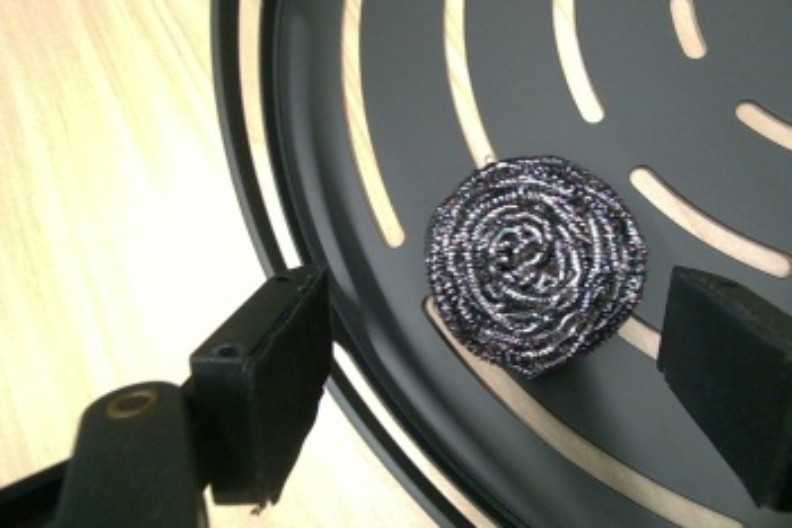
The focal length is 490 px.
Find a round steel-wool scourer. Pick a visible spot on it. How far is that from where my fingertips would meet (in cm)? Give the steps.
Where the fingertips would meet: pixel (487, 285), depth ≈ 11.2 cm
Round steel-wool scourer: pixel (538, 251), depth ≈ 12.4 cm
Ahead = object depth - fingertip depth = 12.4 - 11.2 = 1.2 cm
Right of the fingertips ≈ 1.4 cm
Down from the fingertips ≈ -0.8 cm
Straight-line distance = sqrt(ahead^2 + right^2 + down^2) = sqrt(1.2^2 + 1.4^2 + (-0.8)^2) = 2.0 cm
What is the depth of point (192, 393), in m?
0.065
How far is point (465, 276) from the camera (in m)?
0.126
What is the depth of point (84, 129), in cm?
20.1
